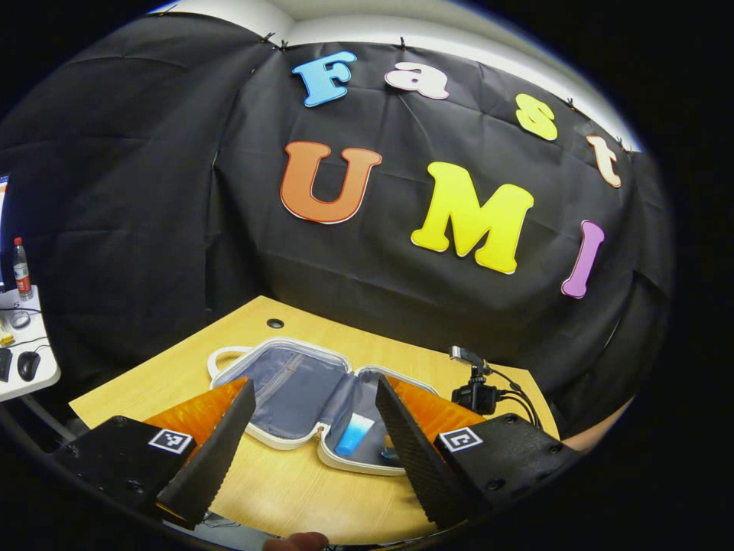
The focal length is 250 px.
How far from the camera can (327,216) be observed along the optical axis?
0.705 meters

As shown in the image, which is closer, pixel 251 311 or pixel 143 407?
pixel 143 407

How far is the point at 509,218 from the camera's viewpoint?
0.613m

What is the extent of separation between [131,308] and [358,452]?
2.848 ft

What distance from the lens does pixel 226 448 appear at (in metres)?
0.066

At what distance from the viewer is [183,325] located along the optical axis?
70.3 cm

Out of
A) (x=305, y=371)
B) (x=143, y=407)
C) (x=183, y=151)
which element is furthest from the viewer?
(x=183, y=151)

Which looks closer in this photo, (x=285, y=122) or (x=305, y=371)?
(x=305, y=371)

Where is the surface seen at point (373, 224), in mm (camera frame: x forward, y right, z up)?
(692, 22, 167)

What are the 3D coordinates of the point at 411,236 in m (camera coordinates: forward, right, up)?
(0.680, 0.131, 0.126)

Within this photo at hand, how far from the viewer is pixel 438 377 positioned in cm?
59.5

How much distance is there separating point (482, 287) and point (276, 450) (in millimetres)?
679

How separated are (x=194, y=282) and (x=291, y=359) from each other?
565mm

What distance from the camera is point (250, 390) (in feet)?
0.388

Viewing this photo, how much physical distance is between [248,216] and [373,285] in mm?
480

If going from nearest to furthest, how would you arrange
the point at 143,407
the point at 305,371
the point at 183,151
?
1. the point at 143,407
2. the point at 305,371
3. the point at 183,151

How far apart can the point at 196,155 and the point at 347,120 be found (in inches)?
20.94

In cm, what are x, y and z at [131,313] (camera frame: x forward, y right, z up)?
(53.6, -81.4, -15.5)

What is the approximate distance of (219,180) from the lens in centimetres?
67.7

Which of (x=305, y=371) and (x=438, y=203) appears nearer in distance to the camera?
(x=305, y=371)

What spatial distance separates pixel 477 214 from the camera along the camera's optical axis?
2.067 ft

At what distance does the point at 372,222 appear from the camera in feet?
2.264

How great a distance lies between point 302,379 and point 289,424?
12.0 cm
